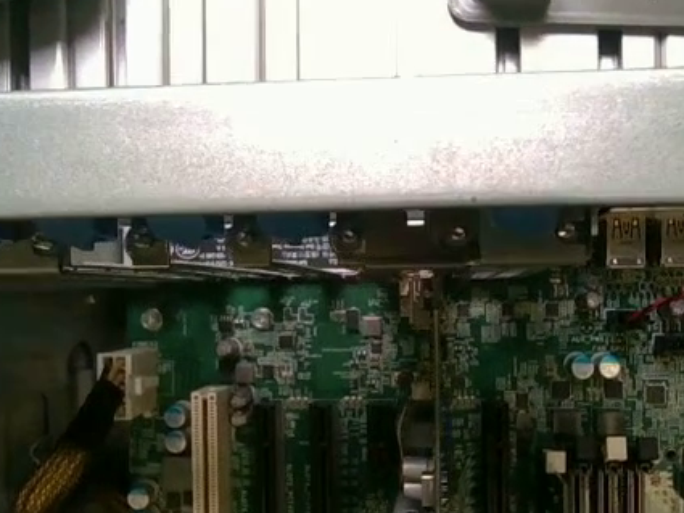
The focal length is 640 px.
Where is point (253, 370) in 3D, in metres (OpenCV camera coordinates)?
(-0.032, 0.042, 0.234)

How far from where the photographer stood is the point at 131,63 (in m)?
0.269

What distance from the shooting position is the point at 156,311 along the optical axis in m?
0.241

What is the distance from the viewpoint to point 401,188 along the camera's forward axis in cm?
8.0

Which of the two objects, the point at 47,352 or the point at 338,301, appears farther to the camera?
the point at 338,301

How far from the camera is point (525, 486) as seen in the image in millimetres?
219

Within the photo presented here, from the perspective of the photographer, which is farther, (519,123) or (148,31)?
(148,31)

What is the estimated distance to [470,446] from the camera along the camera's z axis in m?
0.223

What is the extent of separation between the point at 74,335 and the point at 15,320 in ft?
0.103

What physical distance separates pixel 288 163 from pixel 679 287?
18.6cm

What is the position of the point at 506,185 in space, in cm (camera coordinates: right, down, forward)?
(2.0, -0.9, 7.8)

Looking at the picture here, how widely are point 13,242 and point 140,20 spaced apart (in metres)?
0.170

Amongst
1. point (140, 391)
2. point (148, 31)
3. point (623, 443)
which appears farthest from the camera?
point (148, 31)

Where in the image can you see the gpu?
(417, 436)

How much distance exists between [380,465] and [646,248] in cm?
11.9

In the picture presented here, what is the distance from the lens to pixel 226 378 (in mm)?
236

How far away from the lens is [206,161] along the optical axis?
3.26 inches

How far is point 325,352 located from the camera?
0.763ft
